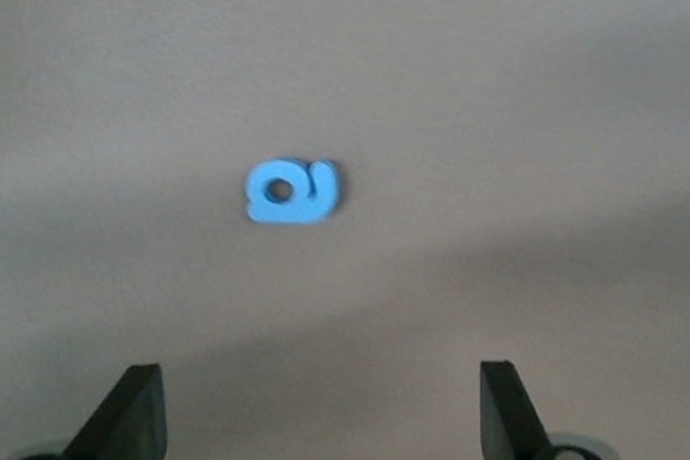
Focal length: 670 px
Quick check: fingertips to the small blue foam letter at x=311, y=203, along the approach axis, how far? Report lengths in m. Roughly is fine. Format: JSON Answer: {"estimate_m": 0.09}
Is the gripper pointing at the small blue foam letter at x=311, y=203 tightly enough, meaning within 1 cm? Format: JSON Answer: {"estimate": false}
